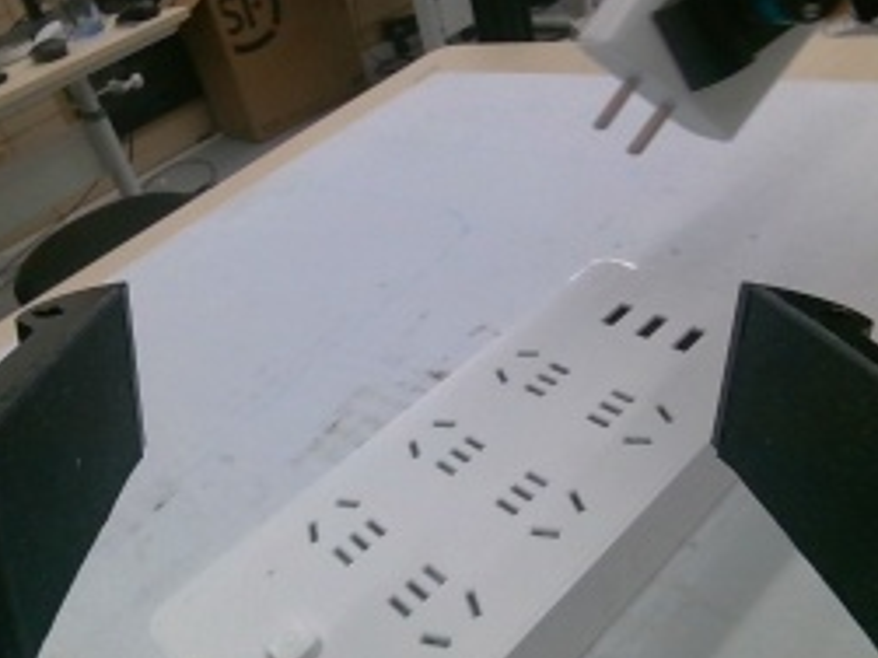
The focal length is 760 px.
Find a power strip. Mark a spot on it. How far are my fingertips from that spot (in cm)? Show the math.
Where the fingertips would meet: at (425, 369), depth: about 11.4 cm
Power strip: at (400, 614), depth: about 19.8 cm
Ahead = object depth - fingertip depth = 19.8 - 11.4 = 8.4 cm
Right of the fingertips: about 0.1 cm
Down from the fingertips: about 7.0 cm
Distance = sqrt(ahead^2 + right^2 + down^2) = sqrt(8.4^2 + 0.1^2 + 7.0^2) = 10.9 cm
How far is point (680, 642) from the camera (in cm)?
20.2
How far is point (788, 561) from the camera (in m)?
0.212
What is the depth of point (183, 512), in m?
0.295
